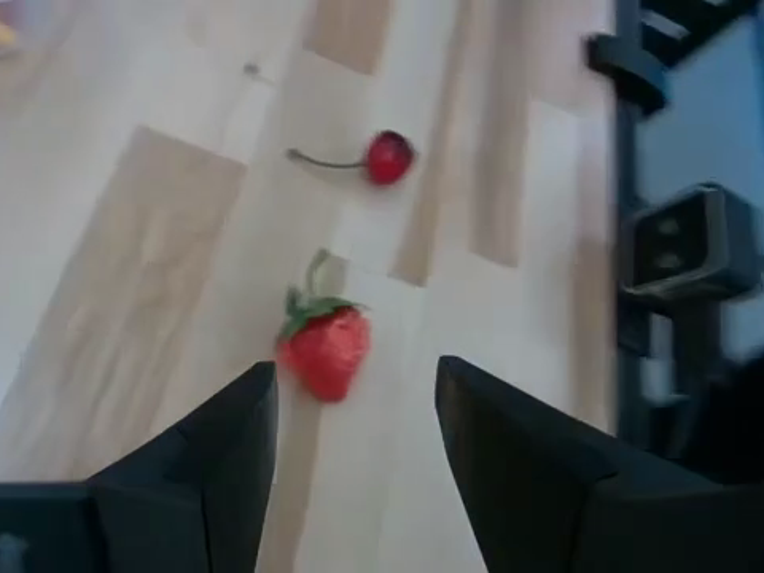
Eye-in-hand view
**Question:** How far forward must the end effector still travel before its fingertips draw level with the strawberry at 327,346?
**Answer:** 5.6 centimetres

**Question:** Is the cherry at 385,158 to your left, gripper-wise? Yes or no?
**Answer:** no

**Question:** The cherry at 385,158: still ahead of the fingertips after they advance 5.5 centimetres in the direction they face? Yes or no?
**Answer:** yes

